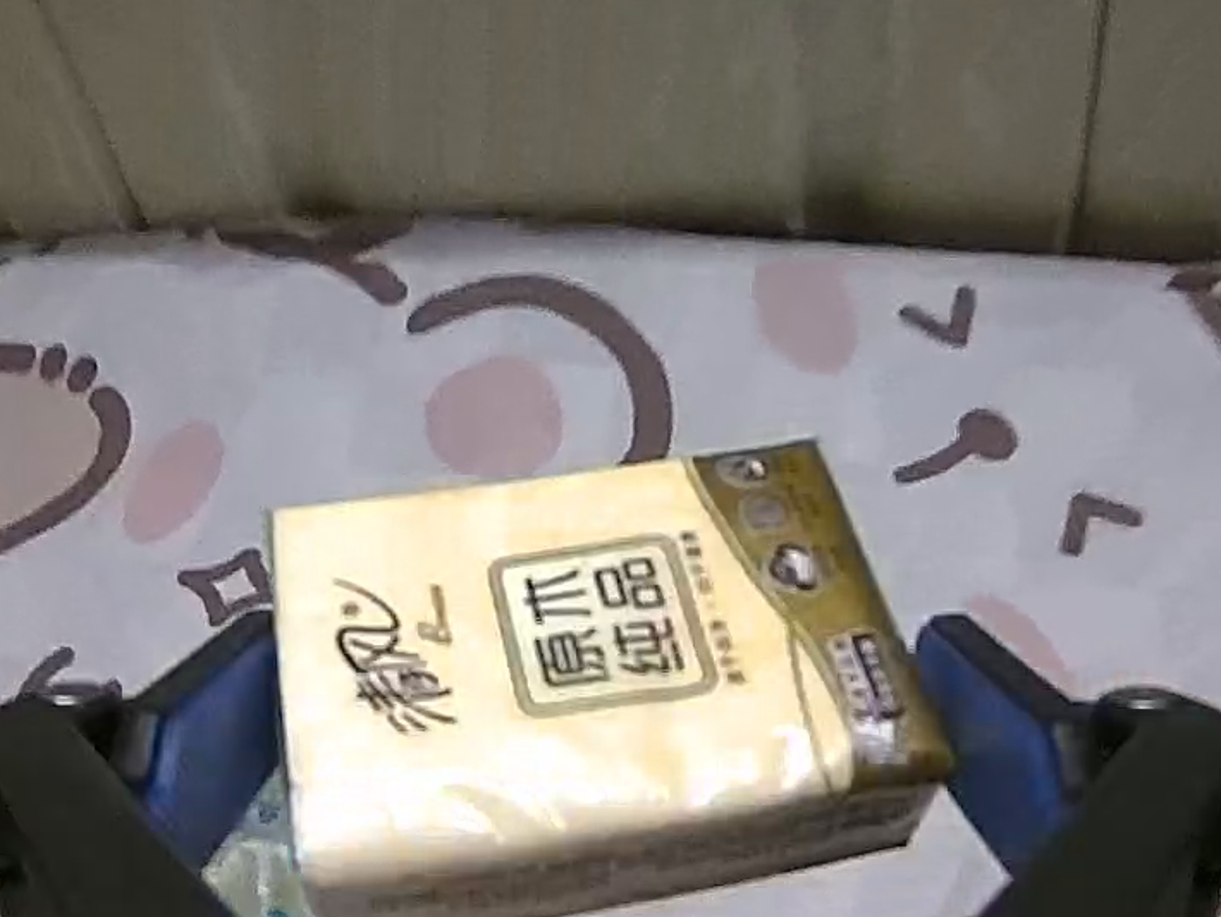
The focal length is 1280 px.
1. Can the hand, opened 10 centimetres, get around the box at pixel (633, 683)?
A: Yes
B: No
A
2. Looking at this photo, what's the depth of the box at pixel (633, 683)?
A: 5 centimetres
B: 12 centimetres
B
